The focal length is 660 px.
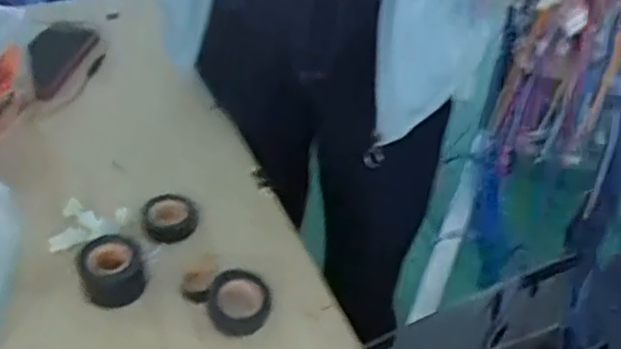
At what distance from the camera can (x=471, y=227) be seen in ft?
4.05

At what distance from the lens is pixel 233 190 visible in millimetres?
725

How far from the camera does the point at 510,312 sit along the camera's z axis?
1012 mm

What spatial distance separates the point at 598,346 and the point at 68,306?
0.80m

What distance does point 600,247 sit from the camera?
1.04 m

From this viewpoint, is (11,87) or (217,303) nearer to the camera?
(217,303)

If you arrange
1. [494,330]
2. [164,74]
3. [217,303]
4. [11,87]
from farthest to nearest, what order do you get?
[494,330] → [164,74] → [11,87] → [217,303]

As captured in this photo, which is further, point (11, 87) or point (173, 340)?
point (11, 87)

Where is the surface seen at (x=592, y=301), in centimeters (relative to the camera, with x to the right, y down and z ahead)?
(42.9, 19.3, 101.0)

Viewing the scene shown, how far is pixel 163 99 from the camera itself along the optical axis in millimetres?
823

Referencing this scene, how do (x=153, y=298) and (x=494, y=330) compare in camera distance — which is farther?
(x=494, y=330)

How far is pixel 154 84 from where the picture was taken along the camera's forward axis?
0.84m

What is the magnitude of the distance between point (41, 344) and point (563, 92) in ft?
2.36

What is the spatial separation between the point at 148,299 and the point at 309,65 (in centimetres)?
30.2

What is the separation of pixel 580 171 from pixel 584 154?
4.5cm

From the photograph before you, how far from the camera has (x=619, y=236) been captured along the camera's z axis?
1.04 meters

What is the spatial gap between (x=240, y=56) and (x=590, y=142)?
1.740 feet

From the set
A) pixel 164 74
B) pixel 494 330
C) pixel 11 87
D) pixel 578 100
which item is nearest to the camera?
pixel 11 87

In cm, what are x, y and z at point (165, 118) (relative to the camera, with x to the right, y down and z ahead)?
(-17.6, -6.8, 80.7)

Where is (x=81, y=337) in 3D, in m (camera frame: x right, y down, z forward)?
(-0.204, 0.145, 0.592)

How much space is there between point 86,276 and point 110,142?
21.7 cm

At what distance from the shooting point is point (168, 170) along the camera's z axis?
74.6cm

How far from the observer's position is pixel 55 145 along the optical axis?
0.77 meters
